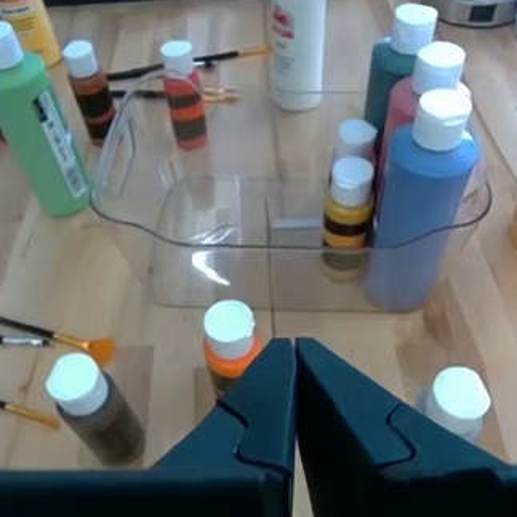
Reading the image from its right edge, does the white bottle at (290,37) come later than the smooth white cap at (76,383)?
no
Assuming the white bottle at (290,37) and the smooth white cap at (76,383) were identical in real size, which would cover fewer pixels, the smooth white cap at (76,383) or the white bottle at (290,37)?
the white bottle
Of the smooth white cap at (76,383) and the white bottle at (290,37), is the white bottle at (290,37) the one that isn't nearer the camera?
yes
With the camera looking straight north, which compass direction, west or east, leads from the smooth white cap at (76,383) toward the white bottle at (290,37)?
east
Which of the white bottle at (290,37) or the smooth white cap at (76,383) would a wiper moving upward from the image's bottom border reach sooner?
the smooth white cap
If the picture were mirrored top-to-bottom, would the smooth white cap at (76,383) then sit nearer the top edge than the green paint bottle at (12,79)?
yes
